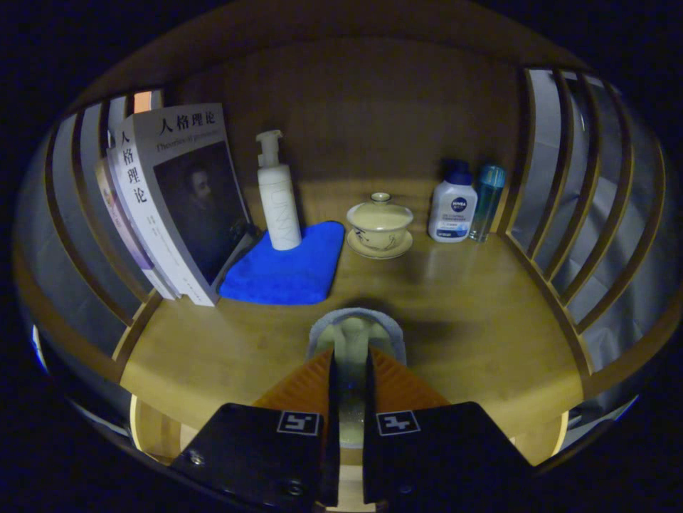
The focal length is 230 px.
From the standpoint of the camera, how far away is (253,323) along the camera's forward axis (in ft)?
0.748

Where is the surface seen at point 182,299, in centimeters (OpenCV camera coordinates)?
(-22.0, 6.4, 26.1)

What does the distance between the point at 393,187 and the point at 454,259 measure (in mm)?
140

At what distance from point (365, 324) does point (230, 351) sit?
14.8 centimetres

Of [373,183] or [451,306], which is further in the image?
[373,183]

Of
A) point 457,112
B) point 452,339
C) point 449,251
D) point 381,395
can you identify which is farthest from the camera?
point 449,251

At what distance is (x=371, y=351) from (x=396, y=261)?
0.182 meters

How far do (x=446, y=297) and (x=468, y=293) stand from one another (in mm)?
30

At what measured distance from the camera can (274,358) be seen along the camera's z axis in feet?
0.626

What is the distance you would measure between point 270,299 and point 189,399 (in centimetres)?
16.0

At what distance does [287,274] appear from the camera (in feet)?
0.846

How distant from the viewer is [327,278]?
0.258 m

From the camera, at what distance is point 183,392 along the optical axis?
0.494ft

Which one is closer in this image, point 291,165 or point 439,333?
point 439,333

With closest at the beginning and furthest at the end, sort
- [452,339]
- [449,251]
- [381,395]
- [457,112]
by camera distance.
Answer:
[381,395]
[452,339]
[457,112]
[449,251]

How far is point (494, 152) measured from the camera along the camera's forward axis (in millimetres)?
241

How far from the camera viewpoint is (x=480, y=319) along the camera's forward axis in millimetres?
203

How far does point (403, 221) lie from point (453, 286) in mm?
106

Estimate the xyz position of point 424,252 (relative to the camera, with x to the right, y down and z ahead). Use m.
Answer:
(0.114, -0.007, 0.307)

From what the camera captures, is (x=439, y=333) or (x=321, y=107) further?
(x=321, y=107)

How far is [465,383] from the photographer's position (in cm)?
14.9

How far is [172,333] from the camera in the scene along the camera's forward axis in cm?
21.3

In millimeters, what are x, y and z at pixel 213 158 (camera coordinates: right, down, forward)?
(-163, -143, 238)
